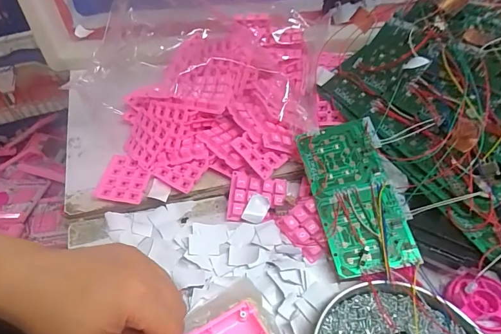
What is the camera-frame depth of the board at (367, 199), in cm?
33.7
